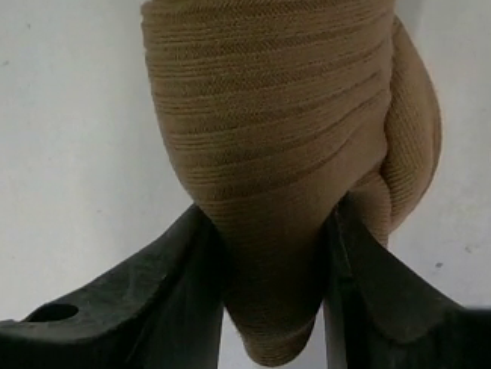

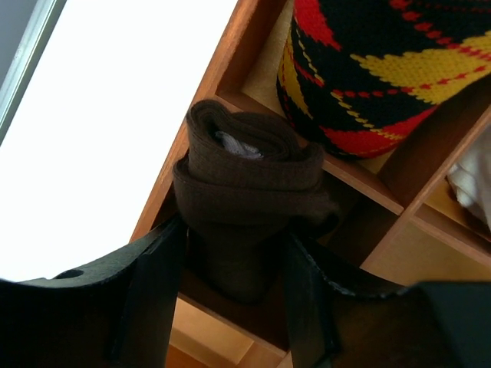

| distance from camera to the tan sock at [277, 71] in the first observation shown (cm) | 10.1 |
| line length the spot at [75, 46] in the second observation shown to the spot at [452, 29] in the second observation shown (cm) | 17.3 |
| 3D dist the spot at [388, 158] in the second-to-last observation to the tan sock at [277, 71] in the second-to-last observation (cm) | 4.2 |
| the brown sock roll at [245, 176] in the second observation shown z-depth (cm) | 9.7 |
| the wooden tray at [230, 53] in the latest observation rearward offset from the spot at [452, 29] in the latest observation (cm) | 3.9 |
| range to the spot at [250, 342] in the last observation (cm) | 19.4 |
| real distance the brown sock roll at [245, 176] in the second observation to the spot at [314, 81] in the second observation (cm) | 3.8 |
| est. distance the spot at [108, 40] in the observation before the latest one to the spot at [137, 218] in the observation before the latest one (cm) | 5.2 |
